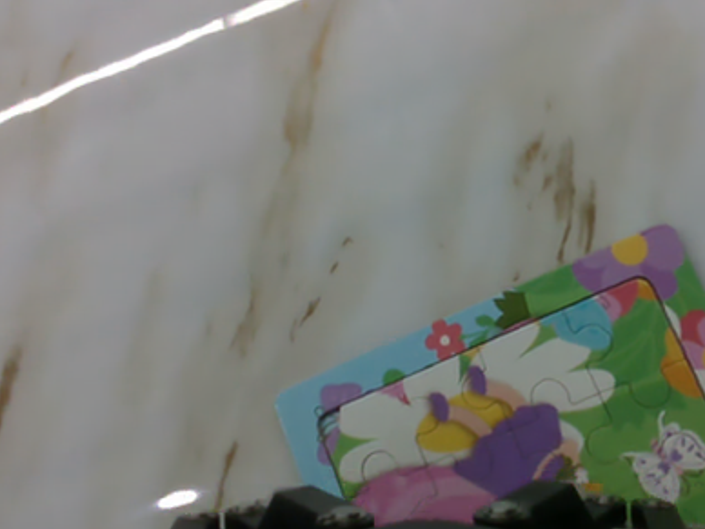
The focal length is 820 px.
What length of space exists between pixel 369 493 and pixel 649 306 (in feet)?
0.367

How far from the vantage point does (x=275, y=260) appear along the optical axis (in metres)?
0.300

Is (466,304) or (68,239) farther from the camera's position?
(68,239)

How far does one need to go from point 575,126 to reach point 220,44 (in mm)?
136

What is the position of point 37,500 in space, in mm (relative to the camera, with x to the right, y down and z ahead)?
(-114, 86, 315)

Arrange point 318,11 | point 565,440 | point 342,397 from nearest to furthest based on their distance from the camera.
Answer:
point 565,440
point 342,397
point 318,11

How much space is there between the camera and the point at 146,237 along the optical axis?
0.315 m

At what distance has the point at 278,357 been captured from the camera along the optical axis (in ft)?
0.970

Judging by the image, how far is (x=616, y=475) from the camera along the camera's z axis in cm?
25.5

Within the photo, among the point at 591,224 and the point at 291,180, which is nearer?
the point at 591,224

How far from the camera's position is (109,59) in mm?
328

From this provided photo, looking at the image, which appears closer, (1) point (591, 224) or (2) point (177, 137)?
(1) point (591, 224)

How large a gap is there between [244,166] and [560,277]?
123 mm

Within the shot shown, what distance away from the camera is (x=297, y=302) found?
0.296 meters

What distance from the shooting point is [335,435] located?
0.282 meters

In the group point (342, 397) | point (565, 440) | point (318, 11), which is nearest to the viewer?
point (565, 440)

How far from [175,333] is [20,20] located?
141 millimetres

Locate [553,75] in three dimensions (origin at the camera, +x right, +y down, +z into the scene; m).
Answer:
(0.070, -0.066, 0.280)

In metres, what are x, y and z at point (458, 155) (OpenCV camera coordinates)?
(0.037, -0.038, 0.286)

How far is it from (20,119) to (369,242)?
0.149 metres

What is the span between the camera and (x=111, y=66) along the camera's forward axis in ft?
1.073

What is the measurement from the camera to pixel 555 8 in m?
0.282

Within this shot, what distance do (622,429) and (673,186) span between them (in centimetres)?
8.2
